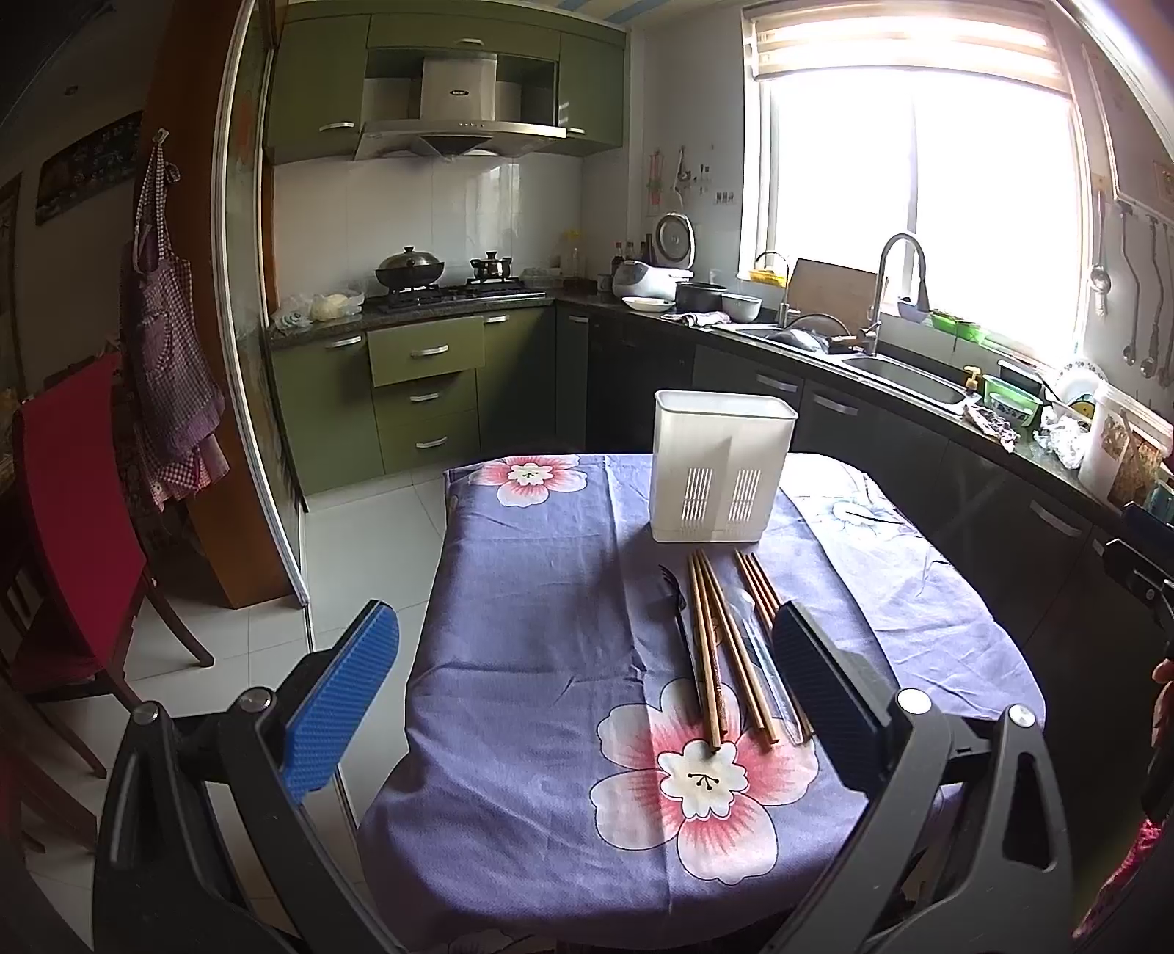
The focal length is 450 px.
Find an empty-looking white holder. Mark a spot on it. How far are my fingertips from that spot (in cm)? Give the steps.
Where the fingertips would meet: pixel (581, 598), depth ≈ 13.1 cm
Empty-looking white holder: pixel (719, 448), depth ≈ 44.4 cm
Forward = object depth - fingertip depth = 44.4 - 13.1 = 31.3 cm
Right of the fingertips ≈ 13.9 cm
Down from the fingertips ≈ -6.7 cm
Distance = sqrt(forward^2 + right^2 + down^2) = sqrt(31.3^2 + 13.9^2 + (-6.7)^2) = 34.9 cm
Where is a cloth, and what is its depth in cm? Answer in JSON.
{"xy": [540, 806], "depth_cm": 24.2}
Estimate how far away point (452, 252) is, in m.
2.137
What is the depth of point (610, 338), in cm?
171.9
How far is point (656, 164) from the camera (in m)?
1.896
